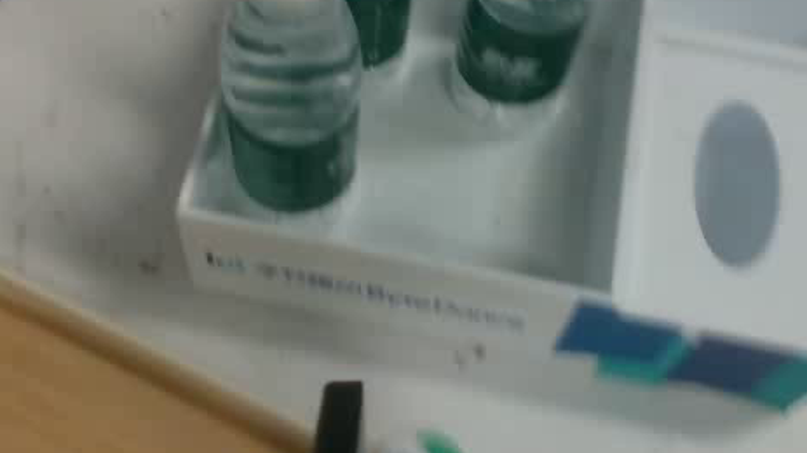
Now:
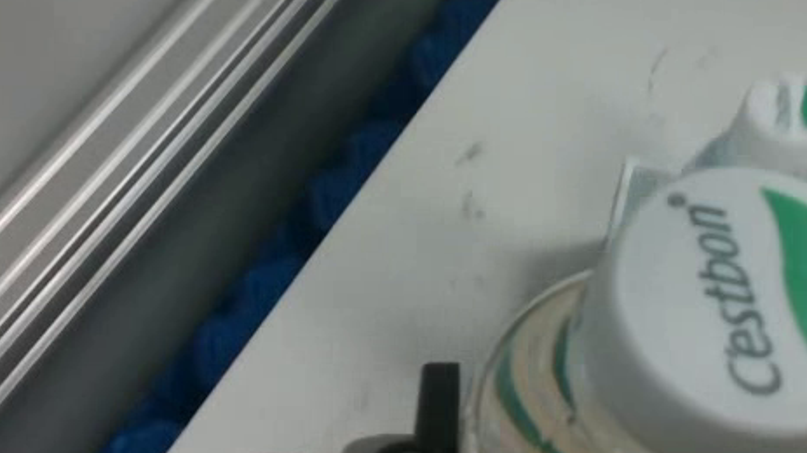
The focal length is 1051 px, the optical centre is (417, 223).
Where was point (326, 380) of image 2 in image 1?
[20, 99]
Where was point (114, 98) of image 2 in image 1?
out of view
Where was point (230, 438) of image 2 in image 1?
out of view
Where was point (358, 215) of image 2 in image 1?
out of view
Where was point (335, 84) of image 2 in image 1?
out of view
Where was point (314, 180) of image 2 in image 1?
out of view
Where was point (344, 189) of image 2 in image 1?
out of view
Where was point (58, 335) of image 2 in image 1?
out of view
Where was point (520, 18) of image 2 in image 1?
out of view
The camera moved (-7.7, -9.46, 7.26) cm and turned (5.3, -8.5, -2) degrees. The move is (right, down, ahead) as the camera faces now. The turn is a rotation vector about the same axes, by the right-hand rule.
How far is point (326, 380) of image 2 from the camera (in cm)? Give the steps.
In image 1: (20, 99)
Lens distortion: small
With the camera's turn undone = (20, 99) rotated by (-5.3, 8.5, 2) degrees = (195, 190)
Disparity in y = 190 - 380 = -190 px
Pixels from centre = 190 - 223 = -33 px
Depth = (focal length * move down - pixels from centre * move ahead) / disparity = (1051 * (-9.46) - (-33) * 7.26) / (-190) = (-9942.46 - (-239.58)) / (-190) = -9702.88 / (-190) = 51.1 cm
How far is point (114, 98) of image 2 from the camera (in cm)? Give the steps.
In image 1: out of view, so can't triangulate
Depth by eye ~ 63.4 cm
